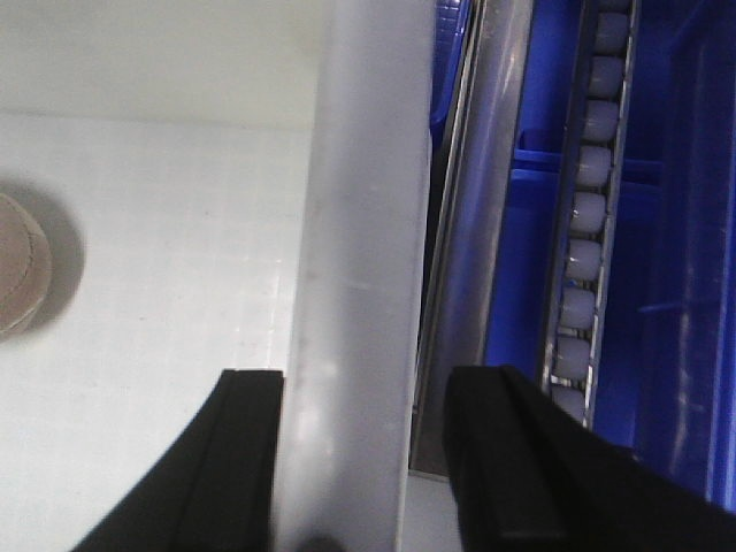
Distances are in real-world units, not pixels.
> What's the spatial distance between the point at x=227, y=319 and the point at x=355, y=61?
Somewhere around 0.228 m.
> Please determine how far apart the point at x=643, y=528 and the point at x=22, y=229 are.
That's roughly 0.313 m.
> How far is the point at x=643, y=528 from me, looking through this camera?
It's about 0.067 m away.
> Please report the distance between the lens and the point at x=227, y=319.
Depth: 0.307 m.
